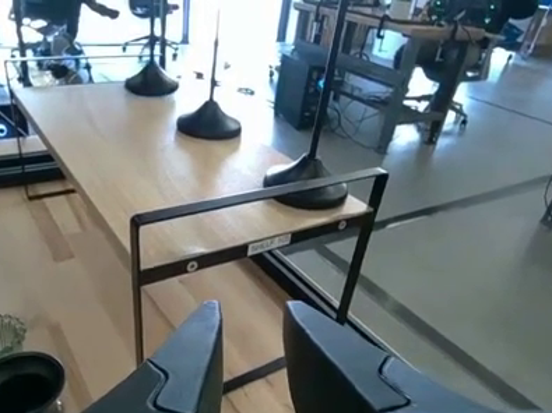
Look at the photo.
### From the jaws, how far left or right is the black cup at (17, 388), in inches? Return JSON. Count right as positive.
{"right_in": -3.5}

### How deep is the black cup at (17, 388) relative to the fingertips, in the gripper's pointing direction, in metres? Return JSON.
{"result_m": 0.051}

